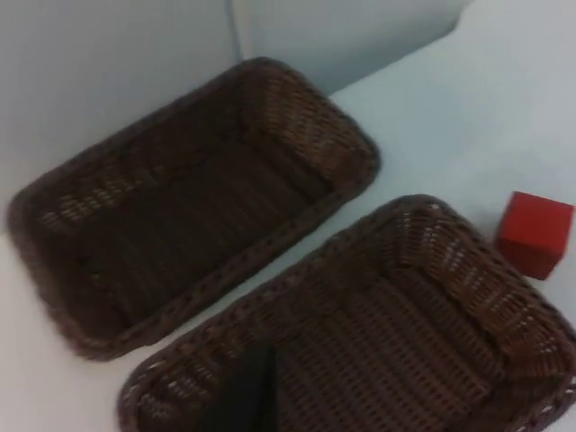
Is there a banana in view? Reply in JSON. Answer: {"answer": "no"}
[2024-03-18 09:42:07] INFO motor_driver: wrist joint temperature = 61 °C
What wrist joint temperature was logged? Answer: The logged wrist joint temperature was 61 °C.
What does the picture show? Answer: Two dark brown woven baskets sit on a pale surface with a red block beside one of them.
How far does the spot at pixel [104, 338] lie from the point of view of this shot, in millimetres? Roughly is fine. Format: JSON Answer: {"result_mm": 410}
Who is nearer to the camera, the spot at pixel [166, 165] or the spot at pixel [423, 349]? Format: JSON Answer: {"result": "spot at pixel [423, 349]"}
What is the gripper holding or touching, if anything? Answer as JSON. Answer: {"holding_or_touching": null}
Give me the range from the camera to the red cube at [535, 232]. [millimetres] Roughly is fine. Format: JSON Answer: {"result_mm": 441}
